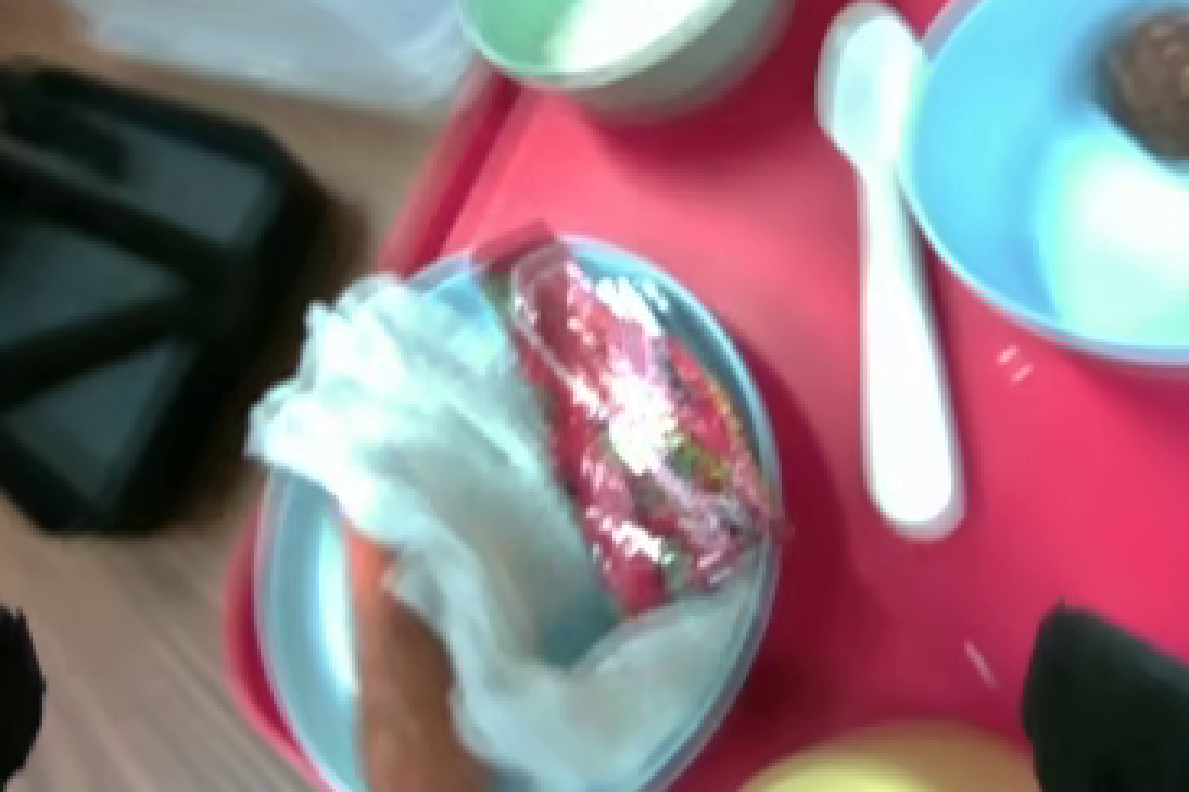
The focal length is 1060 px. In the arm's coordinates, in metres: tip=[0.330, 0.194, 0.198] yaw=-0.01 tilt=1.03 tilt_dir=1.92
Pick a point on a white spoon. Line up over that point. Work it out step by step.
White spoon: pixel (871, 47)
Going straight down, the gripper lands at: (877, 753)
Offset right in the image ≈ 0.013 m
Offset up in the image ≈ 0.203 m
Image right, in the arm's axes = (cos(yaw), sin(yaw)) = (cos(-0.01), sin(-0.01)) = (1.000, -0.010)
Image up, in the arm's axes = (-sin(yaw), cos(yaw)) = (0.010, 1.000)
Move = offset right × image right + offset up × image up = 0.013 × (1.000, -0.010) + 0.203 × (0.010, 1.000) = (0.015, 0.203) m
Goal = tip + move = (0.330, 0.194) + (0.015, 0.203) = (0.345, 0.397) m
Length of the move = √(0.015² + 0.203²) = 0.204 m
Lined up to begin with (within 0.02 m)? 0.204 ≥ 0.02, so no
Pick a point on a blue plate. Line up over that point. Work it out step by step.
Blue plate: pixel (307, 611)
Going straight down, the gripper lands at: (877, 753)
Offset right in the image ≈ -0.203 m
Offset up in the image ≈ 0.056 m
Image right, in the arm's axes = (cos(yaw), sin(yaw)) = (cos(-0.01), sin(-0.01)) = (1.000, -0.010)
Image up, in the arm's axes = (-sin(yaw), cos(yaw)) = (0.010, 1.000)
Move = offset right × image right + offset up × image up = -0.203 × (1.000, -0.010) + 0.056 × (0.010, 1.000) = (-0.202, 0.058) m
Goal = tip + move = (0.330, 0.194) + (-0.202, 0.058) = (0.128, 0.252) m
Length of the move = √((-0.202)² + 0.058²) = 0.210 m
Lined up to begin with (within 0.02 m)? 0.210 ≥ 0.02, so no
